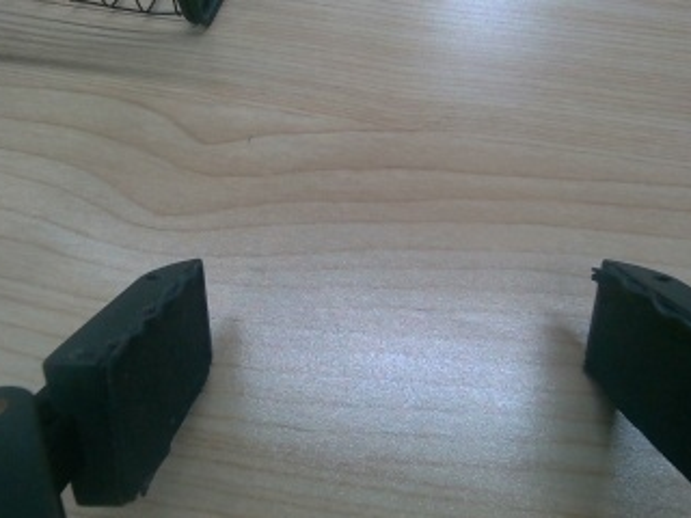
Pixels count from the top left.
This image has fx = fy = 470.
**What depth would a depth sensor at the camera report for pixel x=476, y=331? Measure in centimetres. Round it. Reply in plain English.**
Somewhere near 10 cm.

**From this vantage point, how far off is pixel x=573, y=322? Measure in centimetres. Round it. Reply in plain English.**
The camera is 10 cm from pixel x=573, y=322.

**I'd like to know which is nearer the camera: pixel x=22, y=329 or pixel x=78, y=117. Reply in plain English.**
Pixel x=22, y=329 is closer to the camera.

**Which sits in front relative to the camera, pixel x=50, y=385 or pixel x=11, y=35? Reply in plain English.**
Pixel x=50, y=385 is in front.

